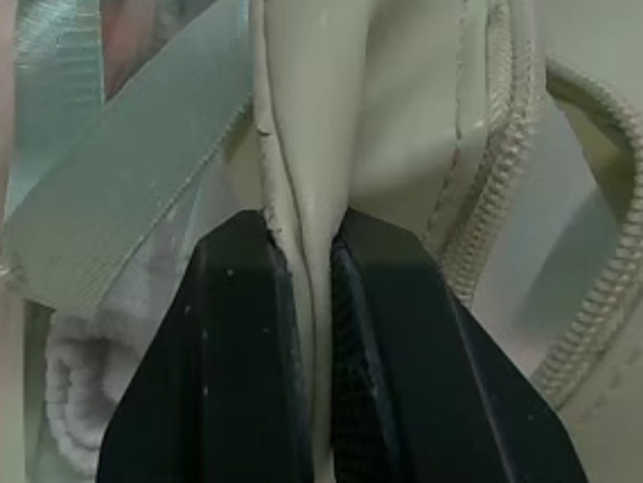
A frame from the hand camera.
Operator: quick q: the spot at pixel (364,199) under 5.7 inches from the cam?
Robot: Yes
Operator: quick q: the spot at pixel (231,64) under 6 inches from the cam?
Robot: Yes
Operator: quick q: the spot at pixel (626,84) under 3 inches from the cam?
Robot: No
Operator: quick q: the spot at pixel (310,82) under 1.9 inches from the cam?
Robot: No
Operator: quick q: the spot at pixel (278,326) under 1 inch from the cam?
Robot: No
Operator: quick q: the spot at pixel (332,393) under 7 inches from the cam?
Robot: Yes
